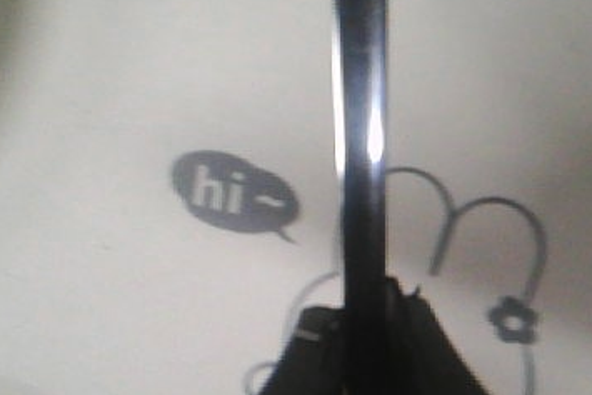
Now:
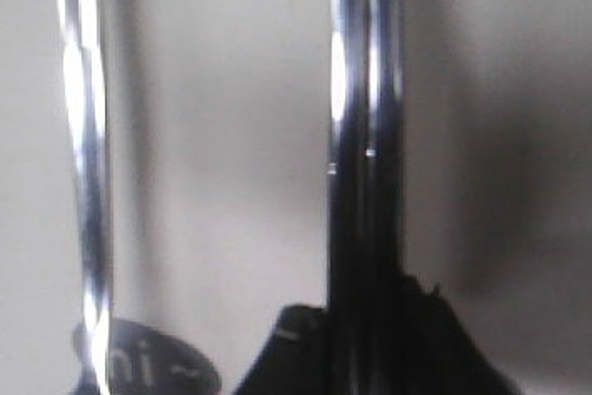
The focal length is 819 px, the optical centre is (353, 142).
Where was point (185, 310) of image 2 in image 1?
[284, 148]
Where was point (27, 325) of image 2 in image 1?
[130, 155]
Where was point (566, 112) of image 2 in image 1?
out of view
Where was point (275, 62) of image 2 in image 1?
out of view
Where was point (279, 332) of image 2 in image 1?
on the gripper
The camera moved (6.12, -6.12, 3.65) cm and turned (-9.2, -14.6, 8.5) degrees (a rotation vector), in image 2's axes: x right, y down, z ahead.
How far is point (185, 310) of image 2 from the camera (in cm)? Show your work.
Match in image 1: (284, 148)
Lens distortion: small
With the camera's turn undone = (284, 148) rotated by (9.2, 14.6, -8.5) degrees = (486, 9)
Parallax in x = 486 - 185 = 301 px
Pixels from centre = 486 - 353 = 133 px
Depth = (focal length * move right - pixels from centre * move ahead) / parallax = (819 * 6.12 - 133 * 3.65) / 301 = (5012.28 - 485.45) / 301 = 4526.83 / 301 = 15.0 cm
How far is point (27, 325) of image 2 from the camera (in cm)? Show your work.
Match in image 1: (130, 155)
Lens distortion: small
With the camera's turn undone = (130, 155) rotated by (9.2, 14.6, -8.5) degrees = (337, 41)
Parallax in x = 337 - 27 = 310 px
Pixels from centre = 337 - 353 = -16 px
Depth = (focal length * move right - pixels from centre * move ahead) / parallax = (819 * 6.12 - (-16) * 3.65) / 310 = (5012.28 - (-58.4)) / 310 = 5070.68 / 310 = 16.4 cm
